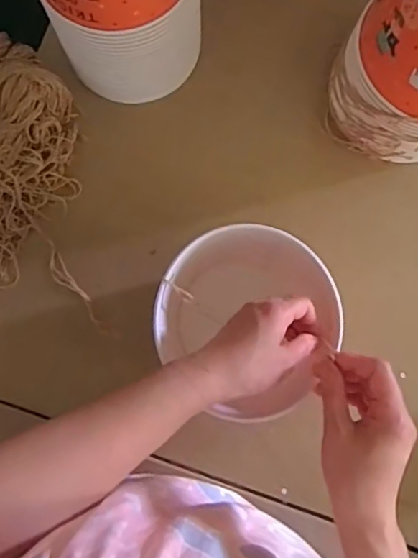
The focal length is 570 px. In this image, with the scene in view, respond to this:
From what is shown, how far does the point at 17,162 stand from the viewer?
615mm

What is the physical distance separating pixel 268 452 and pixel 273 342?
0.220 metres

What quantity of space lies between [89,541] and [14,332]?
0.321m

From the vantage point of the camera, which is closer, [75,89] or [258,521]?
[258,521]

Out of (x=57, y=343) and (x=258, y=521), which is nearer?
(x=258, y=521)

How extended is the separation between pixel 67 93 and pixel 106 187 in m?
0.120

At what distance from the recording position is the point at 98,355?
641 mm

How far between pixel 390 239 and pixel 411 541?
0.978 feet

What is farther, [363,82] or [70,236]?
[70,236]

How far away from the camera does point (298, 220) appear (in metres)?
0.657

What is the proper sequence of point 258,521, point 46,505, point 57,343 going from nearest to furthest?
1. point 46,505
2. point 258,521
3. point 57,343

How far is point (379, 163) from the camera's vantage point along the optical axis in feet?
2.175

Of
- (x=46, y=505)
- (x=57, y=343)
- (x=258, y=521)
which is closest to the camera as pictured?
(x=46, y=505)

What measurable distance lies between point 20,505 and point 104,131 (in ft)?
1.349

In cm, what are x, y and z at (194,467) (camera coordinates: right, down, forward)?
(-1.7, 19.1, 64.3)

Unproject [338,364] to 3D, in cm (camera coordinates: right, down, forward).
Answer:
(9.9, 6.2, 46.4)

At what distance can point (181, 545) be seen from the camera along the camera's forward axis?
0.411 m

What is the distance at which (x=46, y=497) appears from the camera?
1.364ft

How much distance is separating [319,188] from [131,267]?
0.778 feet

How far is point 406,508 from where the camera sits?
625 millimetres

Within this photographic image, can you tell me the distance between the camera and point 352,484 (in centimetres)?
43.3

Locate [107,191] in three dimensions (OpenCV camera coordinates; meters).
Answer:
(-0.118, -0.103, 0.650)

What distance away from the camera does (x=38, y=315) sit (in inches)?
25.14
